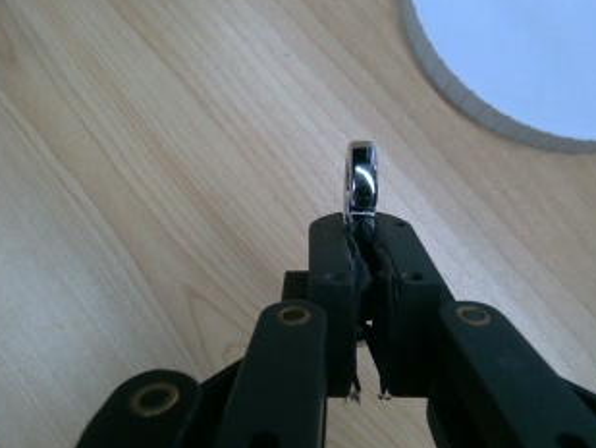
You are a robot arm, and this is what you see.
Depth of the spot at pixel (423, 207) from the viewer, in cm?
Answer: 19.3 cm
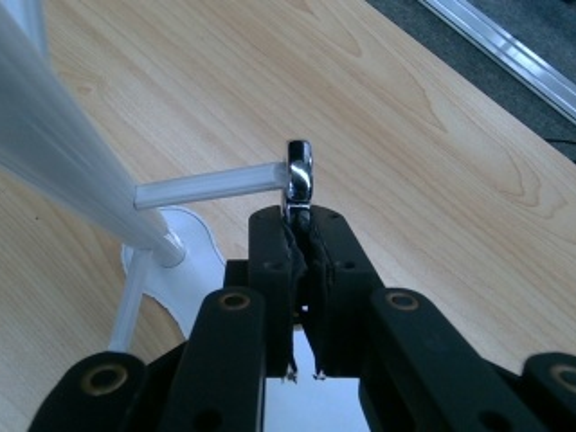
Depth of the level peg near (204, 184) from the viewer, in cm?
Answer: 8.8 cm
